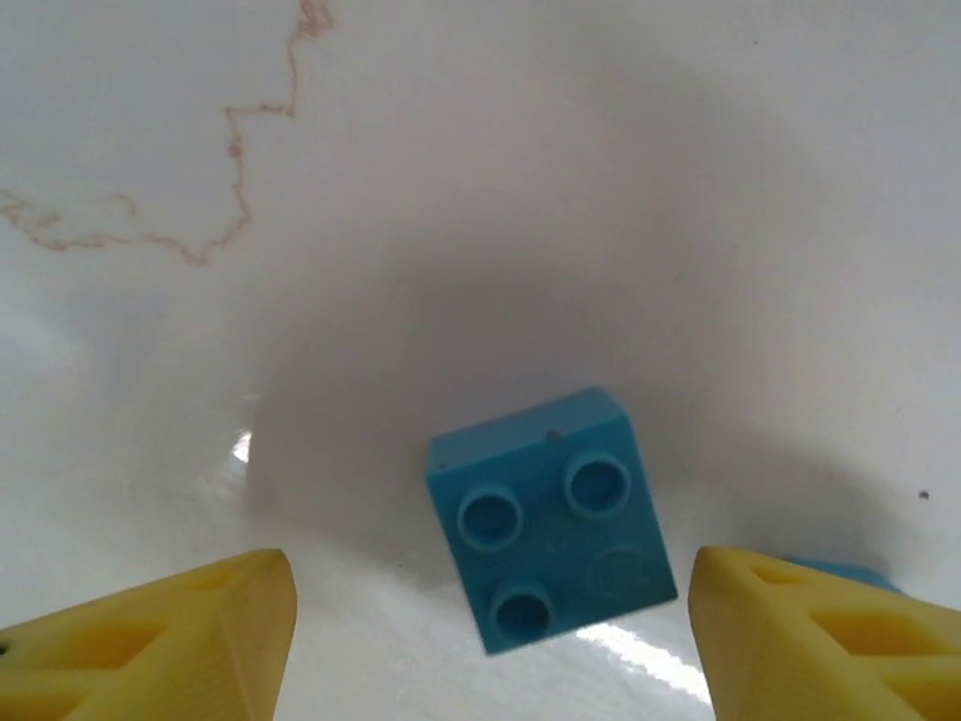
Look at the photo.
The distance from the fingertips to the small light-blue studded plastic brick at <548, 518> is 1.6 centimeters.
